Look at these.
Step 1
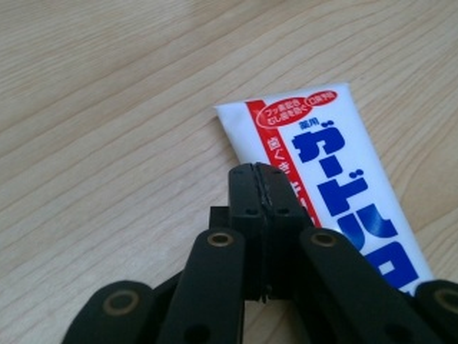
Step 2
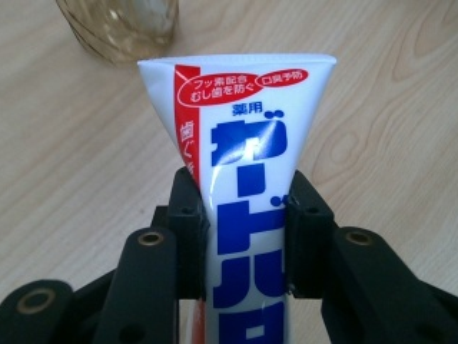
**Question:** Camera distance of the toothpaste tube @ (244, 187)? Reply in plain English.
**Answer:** The distance from the camera to the toothpaste tube @ (244, 187) comes out to 84 millimetres.

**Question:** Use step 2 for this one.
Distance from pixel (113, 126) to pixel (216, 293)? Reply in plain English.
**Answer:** From pixel (216, 293) to pixel (113, 126) it is 138 millimetres.

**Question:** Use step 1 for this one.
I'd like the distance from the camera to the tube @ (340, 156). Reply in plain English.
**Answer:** Measured from the camera, the tube @ (340, 156) is 129 millimetres away.

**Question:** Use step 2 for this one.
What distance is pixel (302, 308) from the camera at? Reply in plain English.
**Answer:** The depth of pixel (302, 308) is 166 millimetres.

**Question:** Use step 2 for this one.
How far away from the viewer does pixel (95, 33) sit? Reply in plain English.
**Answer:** The distance from the camera to pixel (95, 33) is 176 millimetres.

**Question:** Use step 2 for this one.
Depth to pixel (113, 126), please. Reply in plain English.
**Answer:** The distance from the camera to pixel (113, 126) is 188 millimetres.

